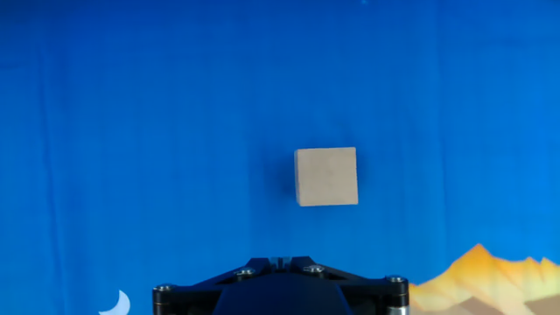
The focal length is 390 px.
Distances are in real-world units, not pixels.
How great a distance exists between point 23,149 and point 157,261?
0.658ft

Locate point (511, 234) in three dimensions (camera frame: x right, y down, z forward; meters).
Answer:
(0.268, 0.083, 0.465)

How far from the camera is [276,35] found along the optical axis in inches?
18.16

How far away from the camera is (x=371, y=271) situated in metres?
0.462

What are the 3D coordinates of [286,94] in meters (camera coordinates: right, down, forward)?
(0.004, -0.081, 0.461)

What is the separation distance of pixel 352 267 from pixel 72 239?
0.324 m

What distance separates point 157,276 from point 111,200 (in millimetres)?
102

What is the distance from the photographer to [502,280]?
0.465 meters

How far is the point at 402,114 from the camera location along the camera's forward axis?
46.4 centimetres

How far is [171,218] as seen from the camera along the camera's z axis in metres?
0.457

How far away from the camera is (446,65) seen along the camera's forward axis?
0.465 metres

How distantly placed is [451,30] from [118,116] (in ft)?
1.315

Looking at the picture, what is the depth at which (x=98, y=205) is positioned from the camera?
0.455 metres

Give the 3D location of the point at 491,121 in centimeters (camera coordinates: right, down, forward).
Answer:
(24.4, -4.9, 46.6)

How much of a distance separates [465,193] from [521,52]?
180 millimetres

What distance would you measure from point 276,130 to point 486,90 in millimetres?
252

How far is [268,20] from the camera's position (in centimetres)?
46.1

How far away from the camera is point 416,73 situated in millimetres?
465
